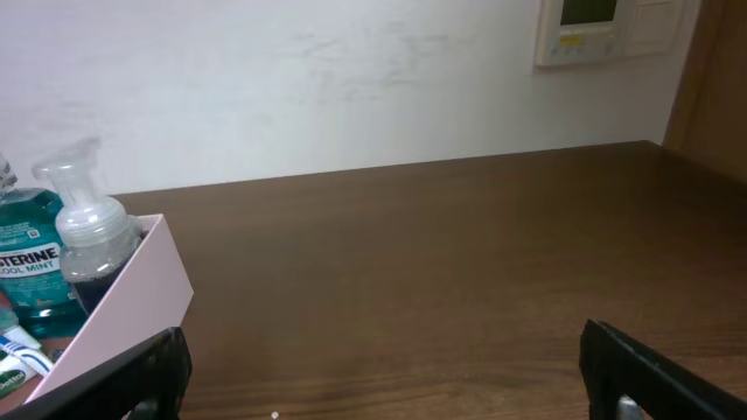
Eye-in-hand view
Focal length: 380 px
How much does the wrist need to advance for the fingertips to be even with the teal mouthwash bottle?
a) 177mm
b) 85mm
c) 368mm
a
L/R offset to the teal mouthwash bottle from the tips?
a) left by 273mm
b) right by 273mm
a
